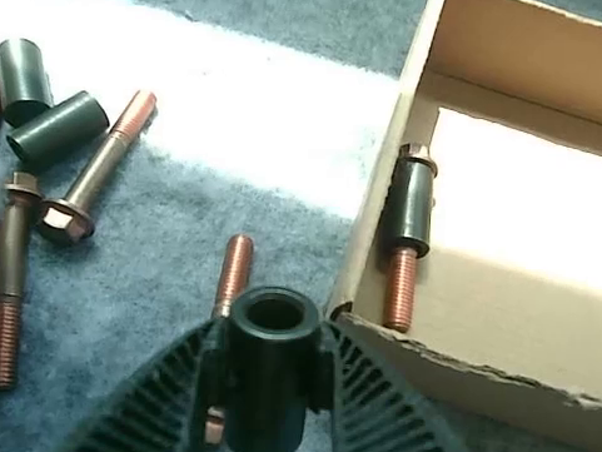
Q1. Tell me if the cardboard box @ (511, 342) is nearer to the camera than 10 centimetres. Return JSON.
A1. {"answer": false}

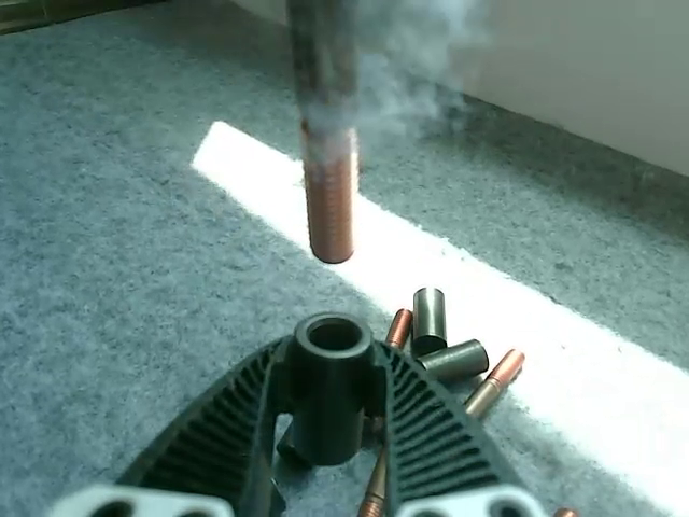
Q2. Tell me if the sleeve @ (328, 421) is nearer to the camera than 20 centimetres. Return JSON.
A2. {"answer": true}

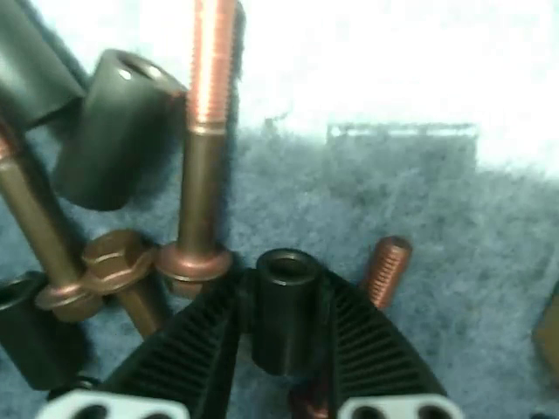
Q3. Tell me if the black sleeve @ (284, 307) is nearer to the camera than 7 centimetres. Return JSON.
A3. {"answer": false}

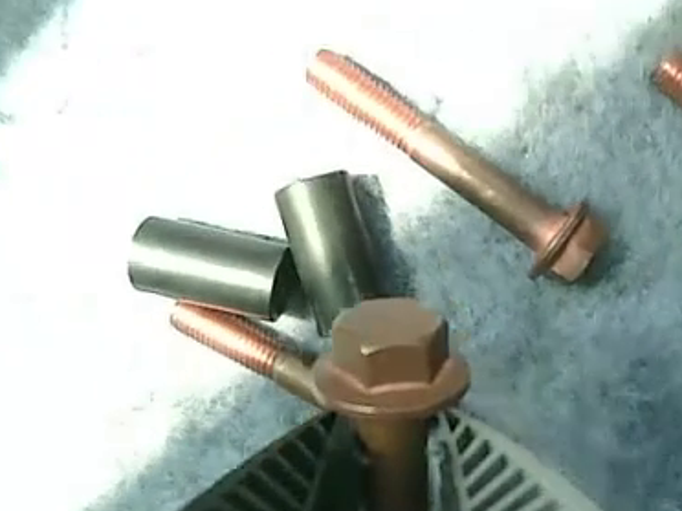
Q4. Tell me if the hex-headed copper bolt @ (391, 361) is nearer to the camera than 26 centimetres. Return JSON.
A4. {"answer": true}

